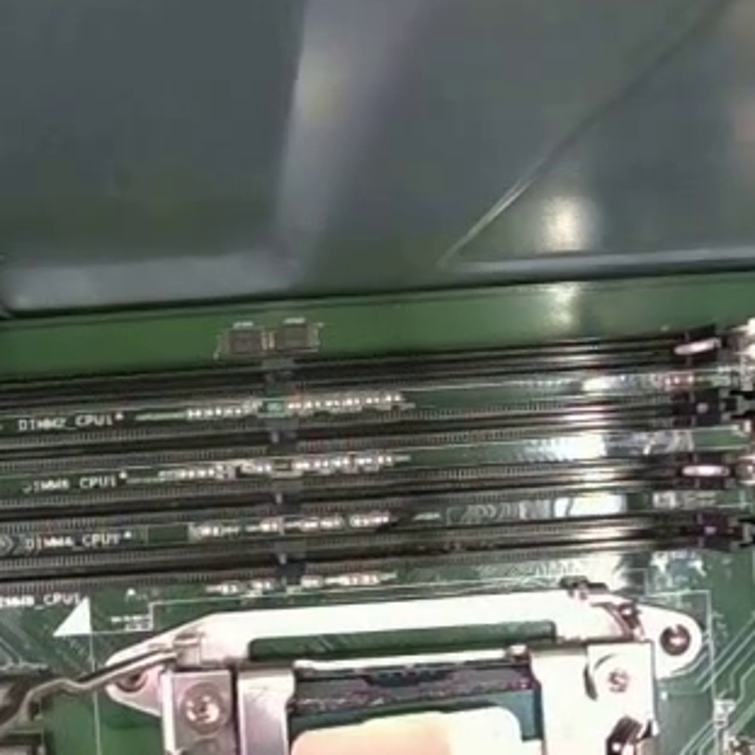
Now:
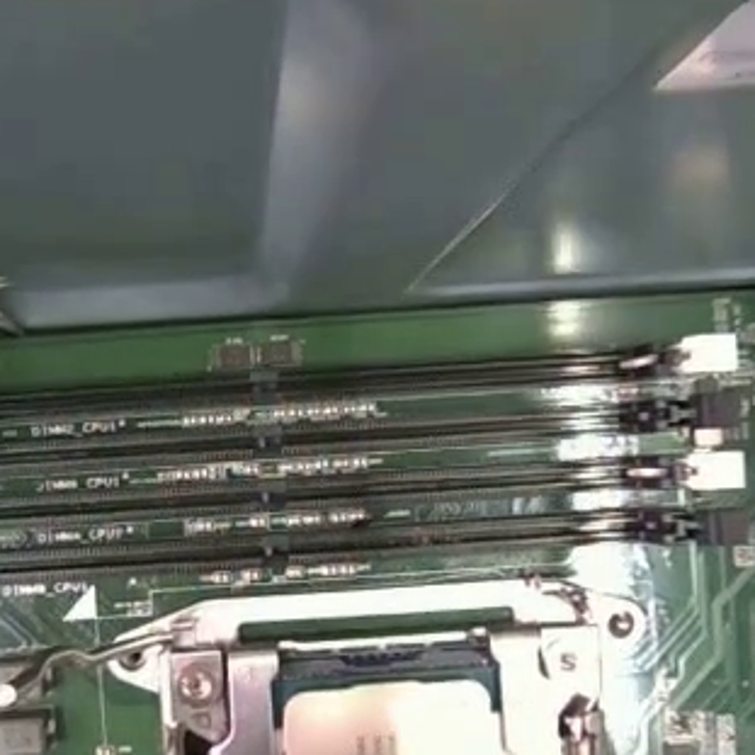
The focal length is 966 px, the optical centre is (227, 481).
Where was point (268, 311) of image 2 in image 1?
[283, 291]
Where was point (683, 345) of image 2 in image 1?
[749, 328]
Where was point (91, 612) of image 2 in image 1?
[84, 627]
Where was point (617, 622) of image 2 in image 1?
[671, 638]
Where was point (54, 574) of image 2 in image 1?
[44, 584]
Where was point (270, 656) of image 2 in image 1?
[285, 676]
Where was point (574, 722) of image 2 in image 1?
[624, 749]
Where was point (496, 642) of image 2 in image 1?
[537, 660]
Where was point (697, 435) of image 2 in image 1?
out of view
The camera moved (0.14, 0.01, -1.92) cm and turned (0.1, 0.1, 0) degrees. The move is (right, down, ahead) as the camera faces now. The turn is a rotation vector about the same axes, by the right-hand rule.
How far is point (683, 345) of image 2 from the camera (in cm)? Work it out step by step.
Match in image 1: (749, 328)
Lens distortion: small
Without the rotation = (749, 328) rotated by (-0.1, -0.1, 0) degrees = (747, 330)
Shift in x = 747 - 683 = 64 px
Pixels from centre = 747 - 227 = 520 px
Depth = (focal length · move right - pixels from centre · move ahead) / shift = (966 · 0.14 - 520 · (-1.92)) / 64 = (135.24 - (-998.4)) / 64 = 1133.64 / 64 = 17.7 cm
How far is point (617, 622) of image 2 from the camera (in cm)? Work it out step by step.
Match in image 1: (671, 638)
Lens distortion: small
Without the rotation = (671, 638) rotated by (-0.1, -0.1, 0) degrees = (669, 640)
Shift in x = 669 - 617 = 52 px
Pixels from centre = 669 - 227 = 442 px
Depth = (focal length · move right - pixels from centre · move ahead) / shift = (966 · 0.14 - 442 · (-1.92)) / 52 = (135.24 - (-848.64)) / 52 = 983.88 / 52 = 18.9 cm
